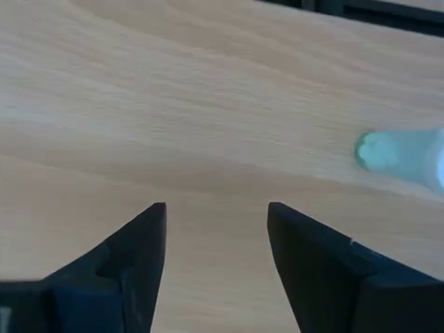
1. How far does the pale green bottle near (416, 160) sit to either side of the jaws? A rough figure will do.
Lining my fingers up with the pale green bottle near (416, 160) takes a sideways move of 8 centimeters right.
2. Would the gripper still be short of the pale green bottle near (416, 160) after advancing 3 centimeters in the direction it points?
no
